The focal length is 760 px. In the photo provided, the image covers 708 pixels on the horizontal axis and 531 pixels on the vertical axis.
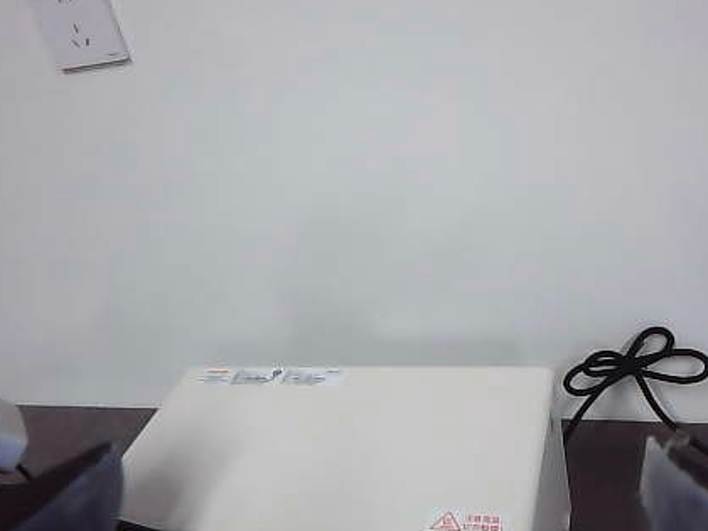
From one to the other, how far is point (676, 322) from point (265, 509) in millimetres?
461

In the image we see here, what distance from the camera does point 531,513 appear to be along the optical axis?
1.650 feet

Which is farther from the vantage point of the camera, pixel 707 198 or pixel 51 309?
pixel 51 309

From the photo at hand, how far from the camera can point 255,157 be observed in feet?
2.599

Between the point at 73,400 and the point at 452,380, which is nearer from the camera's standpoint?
the point at 452,380

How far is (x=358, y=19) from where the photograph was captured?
2.267 ft

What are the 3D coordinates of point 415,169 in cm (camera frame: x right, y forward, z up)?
(6.1, 75.1, 9.4)

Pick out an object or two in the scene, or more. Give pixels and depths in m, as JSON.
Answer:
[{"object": "oven", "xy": [380, 504], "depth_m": 0.535}, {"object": "wall socket", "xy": [80, 21], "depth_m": 0.763}]

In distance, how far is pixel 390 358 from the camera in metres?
0.881

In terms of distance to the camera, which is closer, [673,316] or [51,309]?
[673,316]

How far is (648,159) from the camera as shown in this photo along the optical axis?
684mm

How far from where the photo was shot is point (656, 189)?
0.696 metres

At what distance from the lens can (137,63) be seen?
772 mm

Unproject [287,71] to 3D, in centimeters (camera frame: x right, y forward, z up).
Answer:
(-6.2, 73.4, 18.2)

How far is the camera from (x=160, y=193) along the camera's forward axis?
84.6 cm

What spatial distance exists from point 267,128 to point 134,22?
0.154 m

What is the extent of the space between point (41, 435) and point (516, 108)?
752 mm

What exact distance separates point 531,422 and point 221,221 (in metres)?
0.424
